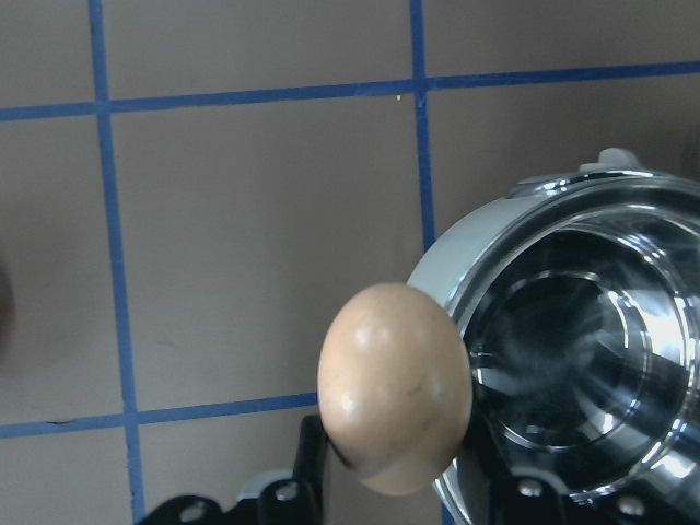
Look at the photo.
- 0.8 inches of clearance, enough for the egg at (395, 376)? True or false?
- false
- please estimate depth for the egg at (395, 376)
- 138 millimeters
